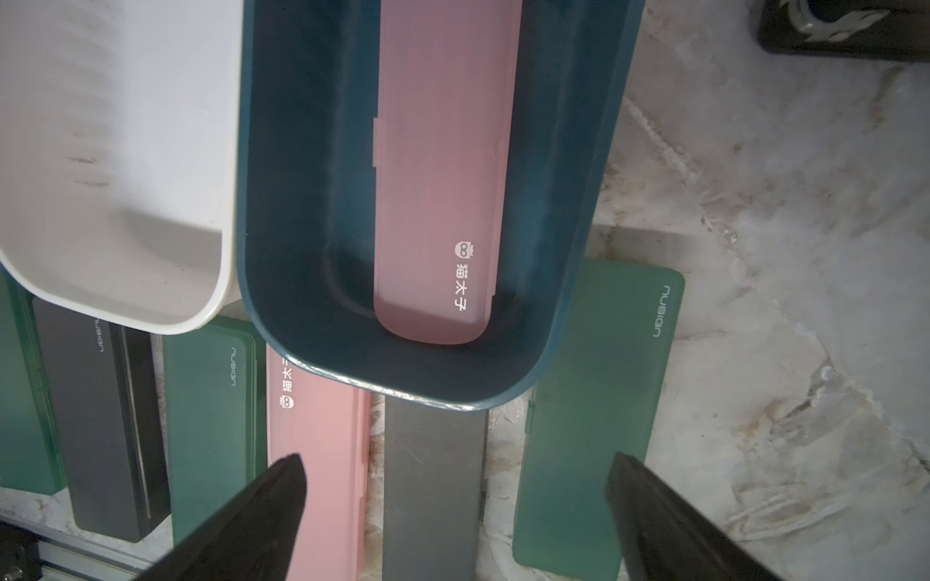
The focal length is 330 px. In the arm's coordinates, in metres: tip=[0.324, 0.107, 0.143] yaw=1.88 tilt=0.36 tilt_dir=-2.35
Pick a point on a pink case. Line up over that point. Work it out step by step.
Pink case: pixel (442, 175)
Where the gripper would land: (486, 364)
Offset right in the image ≈ -0.027 m
Offset up in the image ≈ 0.095 m
Image right, in the arm's axes = (cos(yaw), sin(yaw)) = (cos(1.88), sin(1.88)) = (-0.304, 0.953)
Image up, in the arm's axes = (-sin(yaw), cos(yaw)) = (-0.953, -0.304)
Move = offset right * image right + offset up * image up = -0.027 * (-0.304, 0.953) + 0.095 * (-0.953, -0.304) = (-0.082, -0.055) m
Target = tip + move = (0.324, 0.107) + (-0.082, -0.055) = (0.242, 0.052) m
Distance to move = sqrt((-0.082)^2 + (-0.055)^2) = 0.099 m
Lined up before the move (within 0.02 m)? 0.099 >= 0.02, so no
